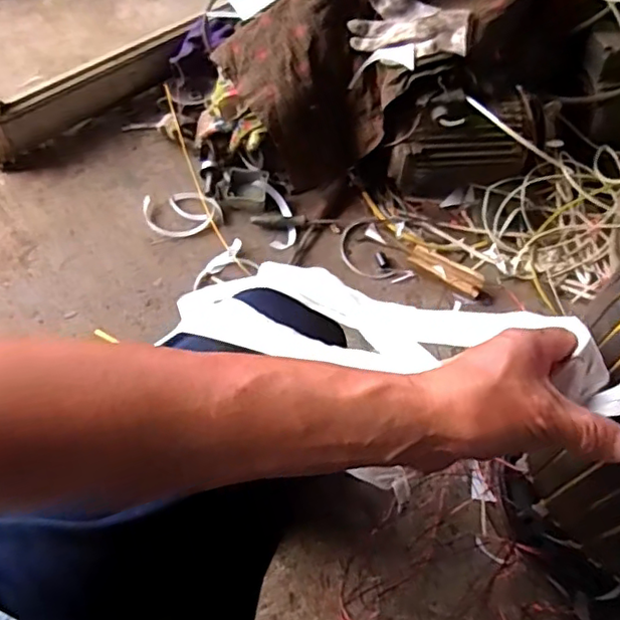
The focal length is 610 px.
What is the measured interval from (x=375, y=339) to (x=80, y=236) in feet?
2.571

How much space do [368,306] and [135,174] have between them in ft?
2.653

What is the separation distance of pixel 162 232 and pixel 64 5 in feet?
2.310

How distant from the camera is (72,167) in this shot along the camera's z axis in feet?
3.873

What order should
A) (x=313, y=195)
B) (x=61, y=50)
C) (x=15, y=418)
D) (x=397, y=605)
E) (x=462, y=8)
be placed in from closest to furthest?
(x=15, y=418) → (x=397, y=605) → (x=462, y=8) → (x=313, y=195) → (x=61, y=50)

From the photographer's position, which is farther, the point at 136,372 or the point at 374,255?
the point at 374,255

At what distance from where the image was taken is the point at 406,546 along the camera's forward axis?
0.852 metres

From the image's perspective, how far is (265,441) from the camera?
318mm

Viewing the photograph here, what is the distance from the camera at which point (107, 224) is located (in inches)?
43.09

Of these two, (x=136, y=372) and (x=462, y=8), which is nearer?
(x=136, y=372)

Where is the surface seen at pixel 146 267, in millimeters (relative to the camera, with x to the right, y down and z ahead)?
(-283, -75, 1066)

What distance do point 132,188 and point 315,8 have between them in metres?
0.467

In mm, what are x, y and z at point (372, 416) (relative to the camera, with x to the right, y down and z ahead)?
(33, 54, 317)

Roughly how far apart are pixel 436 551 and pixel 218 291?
54.4cm

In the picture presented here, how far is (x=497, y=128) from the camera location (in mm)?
995

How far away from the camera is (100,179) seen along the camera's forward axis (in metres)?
1.163

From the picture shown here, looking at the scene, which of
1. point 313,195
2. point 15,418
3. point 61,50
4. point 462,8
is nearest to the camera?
point 15,418

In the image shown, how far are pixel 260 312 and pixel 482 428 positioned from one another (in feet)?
0.705

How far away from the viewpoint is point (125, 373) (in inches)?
12.30

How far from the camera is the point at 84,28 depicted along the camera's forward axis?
1.341 meters

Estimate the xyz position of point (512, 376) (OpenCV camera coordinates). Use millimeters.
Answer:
(108, 35, 325)

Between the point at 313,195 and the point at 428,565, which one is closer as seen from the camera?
the point at 428,565

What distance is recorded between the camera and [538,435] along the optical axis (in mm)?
313
